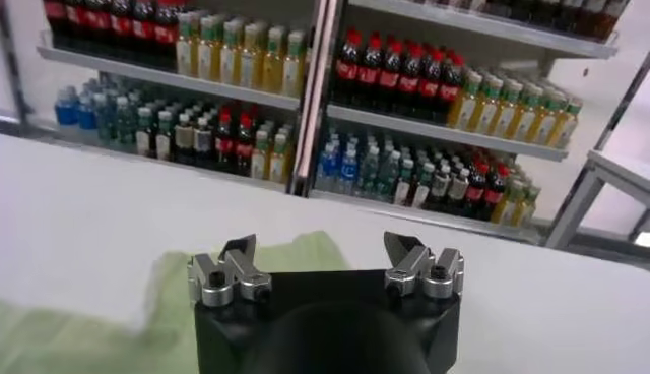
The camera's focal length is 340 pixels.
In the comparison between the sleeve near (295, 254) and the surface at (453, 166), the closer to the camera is the sleeve near (295, 254).
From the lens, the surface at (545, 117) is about 1.14 m away.
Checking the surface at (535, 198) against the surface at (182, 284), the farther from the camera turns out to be the surface at (535, 198).
